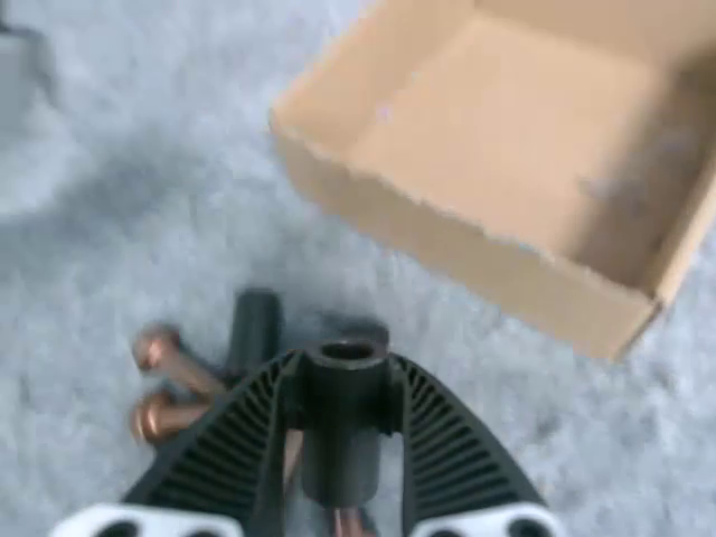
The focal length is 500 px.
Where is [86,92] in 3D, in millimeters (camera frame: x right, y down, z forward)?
(-168, -104, 297)

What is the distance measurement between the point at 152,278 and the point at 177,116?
101 millimetres

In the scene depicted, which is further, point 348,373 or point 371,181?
point 371,181

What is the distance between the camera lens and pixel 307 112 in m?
0.213

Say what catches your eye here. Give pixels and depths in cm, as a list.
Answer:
- cardboard box (448,252): 19.3 cm
- black sleeve (341,442): 10.9 cm

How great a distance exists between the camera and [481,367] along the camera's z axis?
0.622ft

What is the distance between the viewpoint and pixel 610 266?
20.5 cm

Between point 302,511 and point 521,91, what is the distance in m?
0.218

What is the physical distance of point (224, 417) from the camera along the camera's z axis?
0.095m

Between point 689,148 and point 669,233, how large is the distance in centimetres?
5.0

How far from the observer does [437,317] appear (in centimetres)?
20.2

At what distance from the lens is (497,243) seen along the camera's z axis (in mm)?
167

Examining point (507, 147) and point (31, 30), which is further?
point (31, 30)

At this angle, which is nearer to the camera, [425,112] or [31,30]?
[425,112]

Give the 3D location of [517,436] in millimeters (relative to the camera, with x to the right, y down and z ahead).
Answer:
(50, 58, 176)

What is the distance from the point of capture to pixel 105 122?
0.926 ft

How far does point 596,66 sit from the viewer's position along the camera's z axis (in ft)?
0.851

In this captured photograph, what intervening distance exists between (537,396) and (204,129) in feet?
0.695
